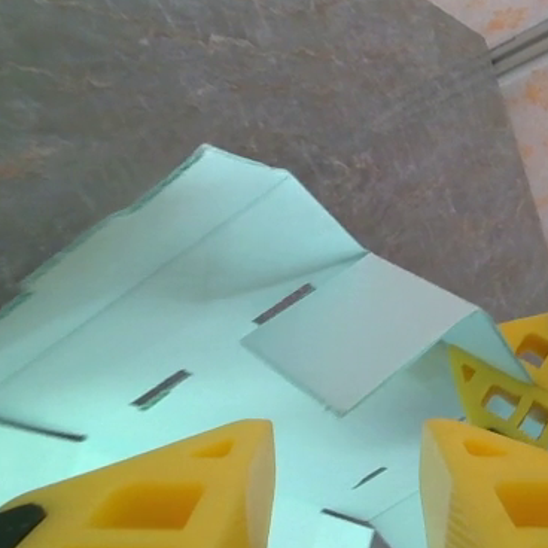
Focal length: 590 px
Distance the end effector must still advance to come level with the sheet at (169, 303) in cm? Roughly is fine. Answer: 5 centimetres
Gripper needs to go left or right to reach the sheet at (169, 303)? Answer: left
